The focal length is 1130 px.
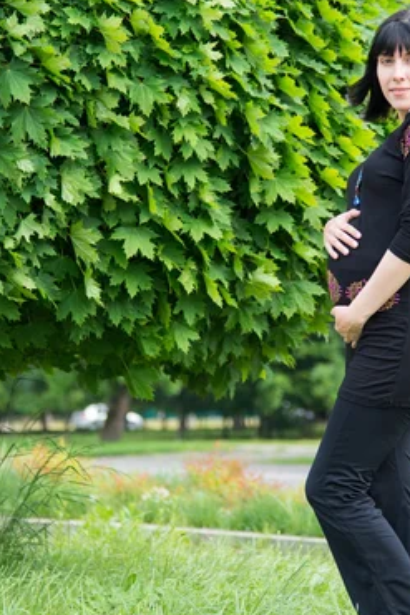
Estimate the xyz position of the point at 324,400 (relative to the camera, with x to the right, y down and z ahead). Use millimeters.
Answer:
(3536, 2744, 33538)

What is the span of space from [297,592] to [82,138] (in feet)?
6.32

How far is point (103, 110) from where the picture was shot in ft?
13.0

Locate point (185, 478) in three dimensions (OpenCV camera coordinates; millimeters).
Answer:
(-167, 1446, 9686)

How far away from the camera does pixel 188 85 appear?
13.5 ft

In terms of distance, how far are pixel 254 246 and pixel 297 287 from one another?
26 centimetres

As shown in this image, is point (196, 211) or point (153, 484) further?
point (153, 484)

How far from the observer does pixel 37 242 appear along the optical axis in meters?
3.97

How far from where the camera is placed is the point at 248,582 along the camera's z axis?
15.2ft

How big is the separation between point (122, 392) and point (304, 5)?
22.6 m

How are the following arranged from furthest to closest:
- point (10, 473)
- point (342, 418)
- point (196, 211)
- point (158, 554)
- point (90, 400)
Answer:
point (90, 400) > point (10, 473) > point (158, 554) > point (196, 211) > point (342, 418)

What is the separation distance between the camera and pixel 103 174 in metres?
4.06

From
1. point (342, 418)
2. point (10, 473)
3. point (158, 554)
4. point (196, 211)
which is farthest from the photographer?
point (10, 473)

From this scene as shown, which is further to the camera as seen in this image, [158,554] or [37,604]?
[158,554]

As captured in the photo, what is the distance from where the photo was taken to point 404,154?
351 cm

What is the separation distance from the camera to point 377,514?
356cm

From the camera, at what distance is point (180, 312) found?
436 cm

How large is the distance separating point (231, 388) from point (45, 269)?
118 cm

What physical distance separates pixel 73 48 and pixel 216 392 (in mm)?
1629

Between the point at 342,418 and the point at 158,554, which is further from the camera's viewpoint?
the point at 158,554

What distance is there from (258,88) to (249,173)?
329 mm

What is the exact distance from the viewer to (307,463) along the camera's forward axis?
18971mm

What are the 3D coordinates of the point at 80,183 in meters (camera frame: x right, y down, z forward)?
(-0.43, -0.43, 3.89)
